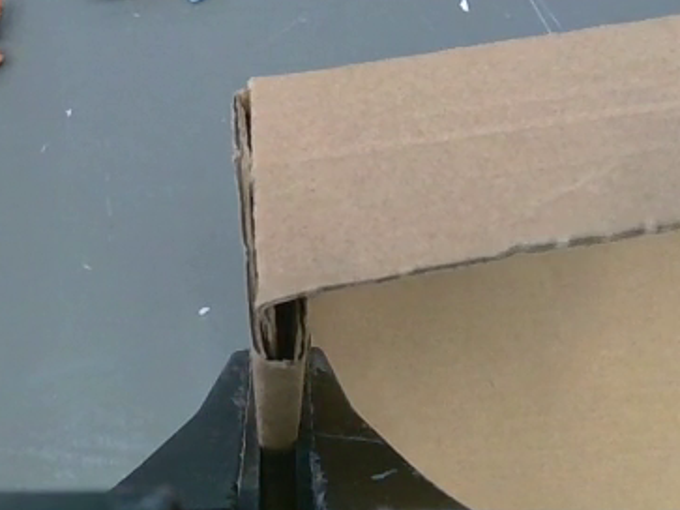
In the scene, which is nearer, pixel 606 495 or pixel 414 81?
pixel 414 81

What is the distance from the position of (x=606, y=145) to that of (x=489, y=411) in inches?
4.21

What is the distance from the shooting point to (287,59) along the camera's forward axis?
0.984ft

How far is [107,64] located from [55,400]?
142 mm

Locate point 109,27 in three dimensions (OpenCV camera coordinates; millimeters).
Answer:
(-100, -99, 311)

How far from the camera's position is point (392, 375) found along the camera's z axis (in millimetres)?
178

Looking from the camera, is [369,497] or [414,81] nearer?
[369,497]

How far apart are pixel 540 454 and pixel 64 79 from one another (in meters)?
0.24

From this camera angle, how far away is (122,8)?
0.31 metres

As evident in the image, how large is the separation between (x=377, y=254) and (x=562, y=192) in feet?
0.08

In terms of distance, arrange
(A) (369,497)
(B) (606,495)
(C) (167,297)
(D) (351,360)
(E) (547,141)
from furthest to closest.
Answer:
(C) (167,297), (B) (606,495), (D) (351,360), (E) (547,141), (A) (369,497)

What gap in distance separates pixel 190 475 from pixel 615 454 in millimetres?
153

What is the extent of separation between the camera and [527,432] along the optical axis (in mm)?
195

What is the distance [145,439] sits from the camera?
0.854ft

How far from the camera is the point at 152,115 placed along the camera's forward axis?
0.30 meters

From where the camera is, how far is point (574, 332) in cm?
17.8

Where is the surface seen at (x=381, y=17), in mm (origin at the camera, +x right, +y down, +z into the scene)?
(16, -96, 302)

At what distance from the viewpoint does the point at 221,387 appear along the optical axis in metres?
0.12

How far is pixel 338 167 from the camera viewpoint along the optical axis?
9.4cm

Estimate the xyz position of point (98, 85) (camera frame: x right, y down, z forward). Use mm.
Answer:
(-102, -72, 303)

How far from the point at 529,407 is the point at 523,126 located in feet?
0.36

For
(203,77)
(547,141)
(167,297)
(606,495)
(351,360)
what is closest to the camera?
(547,141)

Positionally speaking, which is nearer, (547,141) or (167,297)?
(547,141)
